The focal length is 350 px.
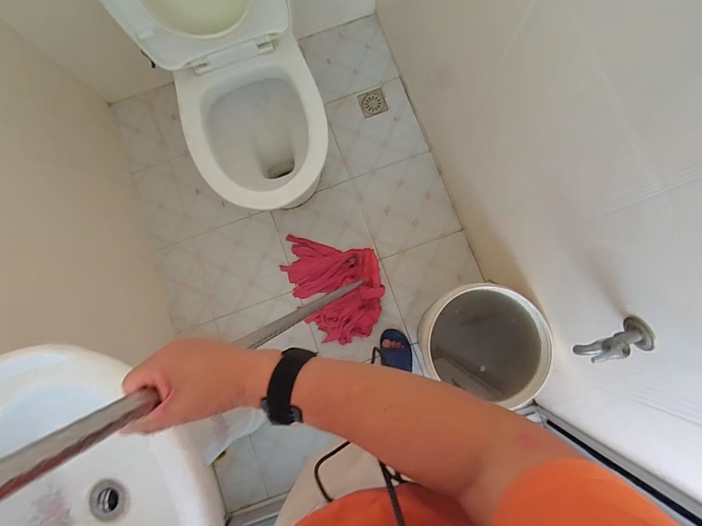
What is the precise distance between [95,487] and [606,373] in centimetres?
94.4

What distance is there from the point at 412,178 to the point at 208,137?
0.661m

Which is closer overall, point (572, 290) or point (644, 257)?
point (644, 257)

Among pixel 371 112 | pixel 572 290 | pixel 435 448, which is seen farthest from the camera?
pixel 371 112

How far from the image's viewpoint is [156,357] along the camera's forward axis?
0.305 m

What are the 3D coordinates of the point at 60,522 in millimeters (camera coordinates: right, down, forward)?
(-429, 383, 521)

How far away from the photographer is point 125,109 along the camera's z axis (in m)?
1.296

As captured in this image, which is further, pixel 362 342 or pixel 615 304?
pixel 362 342

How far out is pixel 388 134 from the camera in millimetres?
1252

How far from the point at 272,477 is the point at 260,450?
0.312 feet

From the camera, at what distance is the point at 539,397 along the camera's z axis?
109.7 centimetres

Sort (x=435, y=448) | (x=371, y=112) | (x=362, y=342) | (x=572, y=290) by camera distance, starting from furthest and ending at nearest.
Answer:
(x=371, y=112)
(x=362, y=342)
(x=572, y=290)
(x=435, y=448)

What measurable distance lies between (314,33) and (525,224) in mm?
1052

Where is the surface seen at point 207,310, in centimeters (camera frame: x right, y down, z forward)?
(-49.7, 16.4, 122.0)

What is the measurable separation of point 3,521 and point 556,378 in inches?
43.53

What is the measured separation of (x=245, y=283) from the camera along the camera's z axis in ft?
4.025

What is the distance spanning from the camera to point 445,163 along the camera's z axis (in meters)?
1.204

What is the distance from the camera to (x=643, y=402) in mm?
635

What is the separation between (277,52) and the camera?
0.884 meters

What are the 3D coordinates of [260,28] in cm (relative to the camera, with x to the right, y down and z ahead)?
(-21.4, -55.6, 83.8)

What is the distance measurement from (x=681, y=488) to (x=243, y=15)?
1.259 meters

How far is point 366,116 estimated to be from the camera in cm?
126.5

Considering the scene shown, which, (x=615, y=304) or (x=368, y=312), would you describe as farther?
(x=368, y=312)
